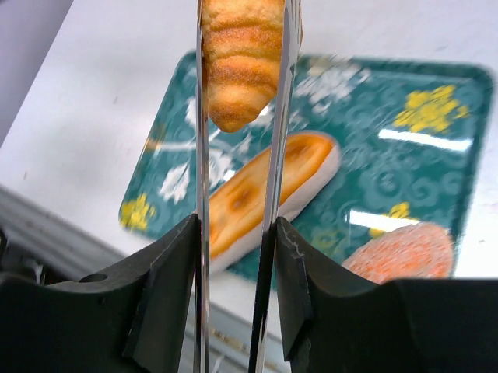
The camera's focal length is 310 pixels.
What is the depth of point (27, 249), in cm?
48.8
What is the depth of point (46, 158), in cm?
52.4
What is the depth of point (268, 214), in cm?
14.4
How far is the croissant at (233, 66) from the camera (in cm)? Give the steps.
Real size ≈ 3.6 cm
Opposite edges: (205, 66), (278, 66)
Size in the image = 278 - 205 = 73 px
Distance = focal length × real size / size in the image = 310 × 3.6 / 73 = 15.3 cm
